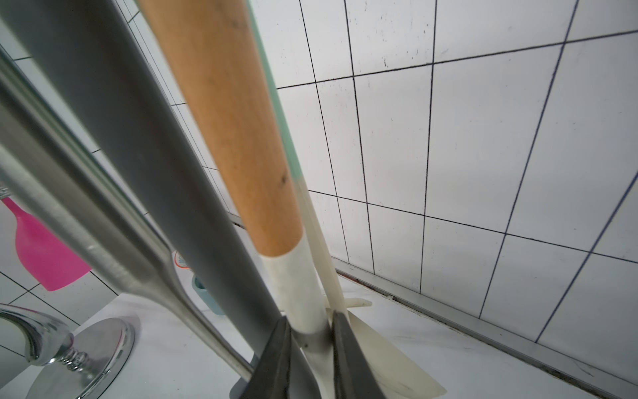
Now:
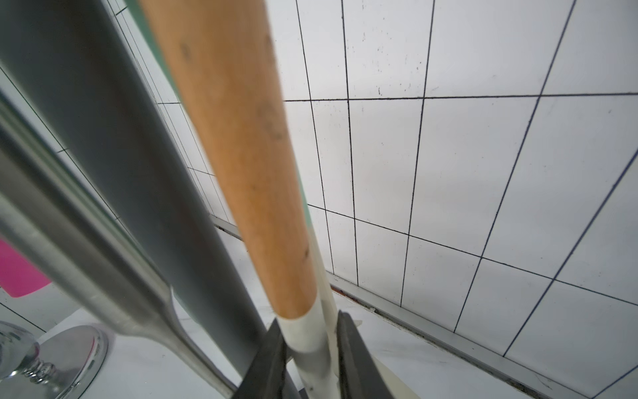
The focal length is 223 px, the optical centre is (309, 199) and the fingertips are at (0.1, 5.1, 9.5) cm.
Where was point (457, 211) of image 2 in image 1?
[476, 185]
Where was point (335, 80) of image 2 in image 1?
[338, 57]
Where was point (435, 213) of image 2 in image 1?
[452, 190]
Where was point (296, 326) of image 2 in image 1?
[280, 266]
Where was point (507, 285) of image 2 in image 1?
[536, 263]
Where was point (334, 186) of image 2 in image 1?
[344, 170]
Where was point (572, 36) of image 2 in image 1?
out of view
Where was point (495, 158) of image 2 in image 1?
[516, 120]
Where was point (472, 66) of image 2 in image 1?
[484, 21]
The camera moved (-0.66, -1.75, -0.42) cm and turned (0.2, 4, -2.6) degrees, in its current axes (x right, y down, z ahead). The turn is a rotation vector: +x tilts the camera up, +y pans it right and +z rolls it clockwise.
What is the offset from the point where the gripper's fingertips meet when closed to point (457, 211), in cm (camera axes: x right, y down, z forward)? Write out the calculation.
Match in image 1: (476, 185)
Lens distortion: small, but non-square pixels can throw off triangulation
Estimated depth ≈ 23.8 cm
Right of the camera = (x - centre x) · depth / focal length = (457 - 309) · 23.8 / 223 = 15.8 cm
Down from the camera = (y - centre y) · depth / focal length = (211 - 199) · 23.8 / 223 = 1.3 cm
Offset = (right, down, depth) - fingertips = (15.8, 1.3, 23.8) - (0.1, 5.1, 9.5) = (15.7, -3.8, 14.3) cm
Between the fingers? no
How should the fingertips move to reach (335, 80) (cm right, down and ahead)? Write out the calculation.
Match in image 1: (338, 57)
Lens distortion: small, but non-square pixels can throw off triangulation
Estimated depth ≈ 24.5 cm
Right of the camera ≈ 2.8 cm
Down from the camera ≈ -12.2 cm
Offset = (right, down, depth) - fingertips = (2.8, -12.2, 24.5) - (0.1, 5.1, 9.5) = (2.7, -17.3, 15.0) cm
Between the fingers? no
